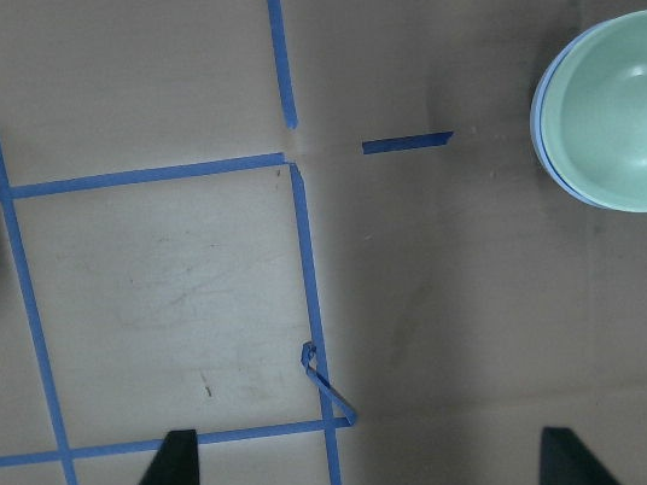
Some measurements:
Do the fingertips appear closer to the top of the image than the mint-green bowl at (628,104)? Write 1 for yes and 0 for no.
0

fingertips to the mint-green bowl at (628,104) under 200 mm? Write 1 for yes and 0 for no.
0

